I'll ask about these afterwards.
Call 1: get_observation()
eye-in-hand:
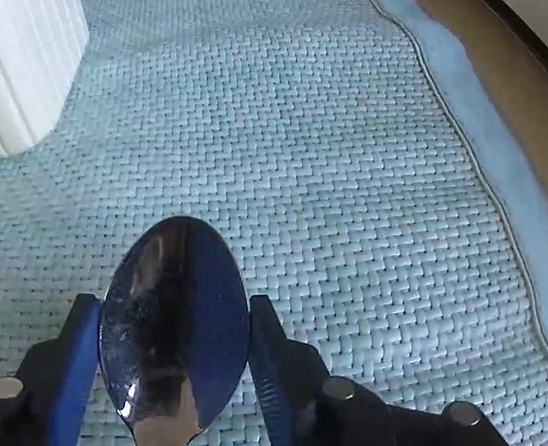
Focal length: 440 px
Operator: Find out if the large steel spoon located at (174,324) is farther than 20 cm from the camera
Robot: no
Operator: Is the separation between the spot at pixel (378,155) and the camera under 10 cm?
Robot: no
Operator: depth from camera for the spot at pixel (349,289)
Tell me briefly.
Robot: 16.4 cm from the camera.
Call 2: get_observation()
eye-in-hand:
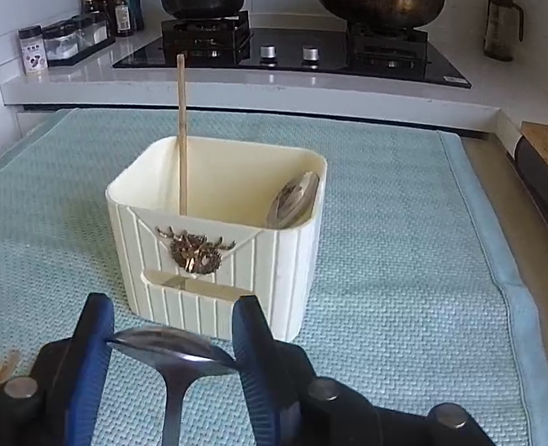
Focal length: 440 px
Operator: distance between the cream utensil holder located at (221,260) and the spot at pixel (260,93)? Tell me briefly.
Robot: Close to 50.5 cm.
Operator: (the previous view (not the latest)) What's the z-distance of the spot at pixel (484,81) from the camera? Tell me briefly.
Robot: 24.7 cm from the camera.
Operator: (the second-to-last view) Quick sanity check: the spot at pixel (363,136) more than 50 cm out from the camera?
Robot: no
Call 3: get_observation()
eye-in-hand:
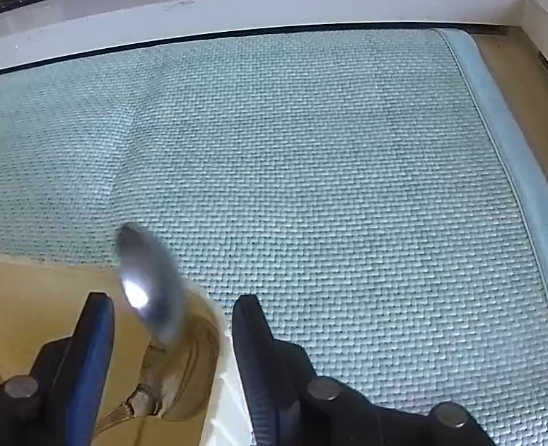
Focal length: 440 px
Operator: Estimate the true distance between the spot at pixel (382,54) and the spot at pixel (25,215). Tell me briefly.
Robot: Straight line: 38.4 cm.
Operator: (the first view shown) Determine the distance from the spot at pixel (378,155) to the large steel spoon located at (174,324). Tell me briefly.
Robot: About 13.9 cm.
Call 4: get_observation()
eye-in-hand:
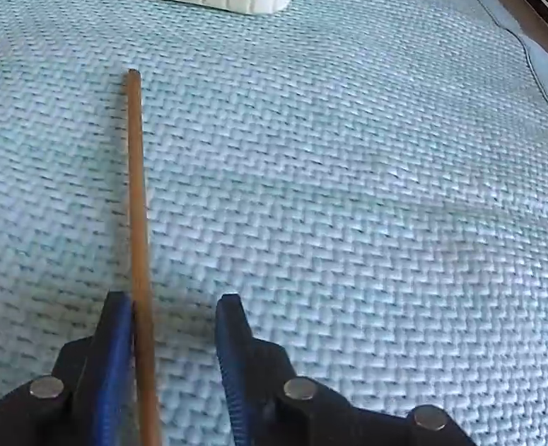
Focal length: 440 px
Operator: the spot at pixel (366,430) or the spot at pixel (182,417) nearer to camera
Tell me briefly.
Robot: Closer: the spot at pixel (366,430)
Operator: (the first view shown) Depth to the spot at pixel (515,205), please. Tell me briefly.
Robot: About 19.3 cm from the camera.
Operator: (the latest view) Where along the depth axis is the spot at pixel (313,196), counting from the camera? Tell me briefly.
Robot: Around 16.6 cm.
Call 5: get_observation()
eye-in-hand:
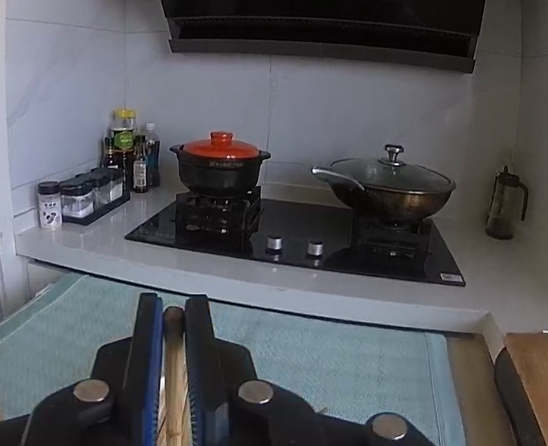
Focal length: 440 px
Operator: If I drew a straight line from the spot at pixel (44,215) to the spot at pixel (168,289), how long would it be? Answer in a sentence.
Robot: I'd say 36.2 cm.
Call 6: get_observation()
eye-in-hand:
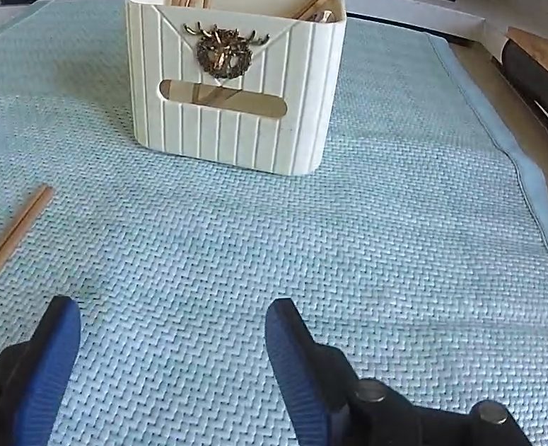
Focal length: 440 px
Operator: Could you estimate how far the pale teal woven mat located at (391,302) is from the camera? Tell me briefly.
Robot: Somewhere near 26.5 cm.
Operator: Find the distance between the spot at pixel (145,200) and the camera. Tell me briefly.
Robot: Approximately 29.7 cm.
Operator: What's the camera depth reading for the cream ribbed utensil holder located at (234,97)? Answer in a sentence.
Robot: I'd estimate 30.5 cm.
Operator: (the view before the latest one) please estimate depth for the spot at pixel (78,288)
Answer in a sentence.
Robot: It's roughly 81.0 cm from the lens.
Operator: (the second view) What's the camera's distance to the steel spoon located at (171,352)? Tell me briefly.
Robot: Estimated at 10.4 cm.
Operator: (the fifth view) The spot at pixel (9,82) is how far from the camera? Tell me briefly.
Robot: Looks like 77.9 cm.
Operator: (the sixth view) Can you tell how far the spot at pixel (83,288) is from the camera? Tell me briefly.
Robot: Around 23.4 cm.
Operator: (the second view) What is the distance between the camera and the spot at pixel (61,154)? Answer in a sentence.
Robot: It's about 63.5 cm away.
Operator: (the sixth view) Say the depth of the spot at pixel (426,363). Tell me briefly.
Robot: 23.4 cm or so.
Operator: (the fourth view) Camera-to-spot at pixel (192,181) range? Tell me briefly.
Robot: Estimated at 15.8 cm.
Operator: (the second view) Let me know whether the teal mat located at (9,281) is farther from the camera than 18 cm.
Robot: yes
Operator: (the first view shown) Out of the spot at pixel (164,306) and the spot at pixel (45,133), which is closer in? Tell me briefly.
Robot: the spot at pixel (164,306)
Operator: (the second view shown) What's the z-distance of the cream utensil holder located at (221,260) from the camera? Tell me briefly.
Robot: Approximately 30.9 cm.
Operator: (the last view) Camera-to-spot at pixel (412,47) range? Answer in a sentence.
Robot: That's 64.0 cm.
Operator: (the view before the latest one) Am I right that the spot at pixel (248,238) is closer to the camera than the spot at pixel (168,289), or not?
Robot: no
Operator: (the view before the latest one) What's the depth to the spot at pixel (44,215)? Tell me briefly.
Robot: Roughly 91.0 cm from the viewpoint.
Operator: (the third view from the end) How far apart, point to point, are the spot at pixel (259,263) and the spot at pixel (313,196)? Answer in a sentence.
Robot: My estimate is 3.8 cm.
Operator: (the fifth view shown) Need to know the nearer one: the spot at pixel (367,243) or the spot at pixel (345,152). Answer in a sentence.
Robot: The spot at pixel (367,243) is the nearer one.
